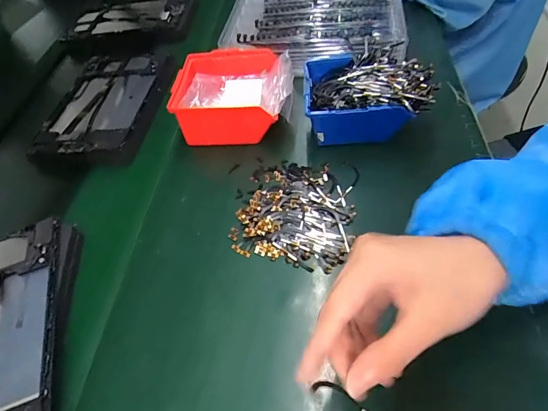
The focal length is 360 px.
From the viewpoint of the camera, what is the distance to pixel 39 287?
35.5 cm

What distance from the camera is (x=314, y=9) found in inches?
21.77

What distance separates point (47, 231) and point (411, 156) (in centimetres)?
42.6

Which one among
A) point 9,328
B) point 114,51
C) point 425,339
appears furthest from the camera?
point 114,51

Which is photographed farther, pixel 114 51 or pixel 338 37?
pixel 114 51

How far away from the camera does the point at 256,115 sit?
0.429m

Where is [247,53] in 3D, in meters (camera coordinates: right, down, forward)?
(-0.037, -0.206, 0.489)

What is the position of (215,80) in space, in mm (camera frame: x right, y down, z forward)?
(-80, -168, 487)

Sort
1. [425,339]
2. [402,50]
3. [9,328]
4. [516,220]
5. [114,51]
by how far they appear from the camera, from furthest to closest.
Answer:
[114,51] → [402,50] → [9,328] → [516,220] → [425,339]

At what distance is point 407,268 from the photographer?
19.7cm

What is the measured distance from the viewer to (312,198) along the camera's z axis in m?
0.402

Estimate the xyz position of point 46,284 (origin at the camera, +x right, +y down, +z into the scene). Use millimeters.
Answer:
(-225, 78, 356)

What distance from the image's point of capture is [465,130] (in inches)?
16.69

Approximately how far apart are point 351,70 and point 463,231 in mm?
287

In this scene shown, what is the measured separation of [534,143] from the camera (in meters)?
0.310

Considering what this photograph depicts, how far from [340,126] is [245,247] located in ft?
0.584

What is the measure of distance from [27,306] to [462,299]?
0.373 metres

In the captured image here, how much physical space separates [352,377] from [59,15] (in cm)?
144.3

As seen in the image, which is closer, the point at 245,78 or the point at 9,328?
the point at 9,328

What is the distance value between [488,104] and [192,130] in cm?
71.3

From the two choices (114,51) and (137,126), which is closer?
(137,126)

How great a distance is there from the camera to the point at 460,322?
193 millimetres

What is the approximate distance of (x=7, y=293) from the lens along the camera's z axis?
0.359 m
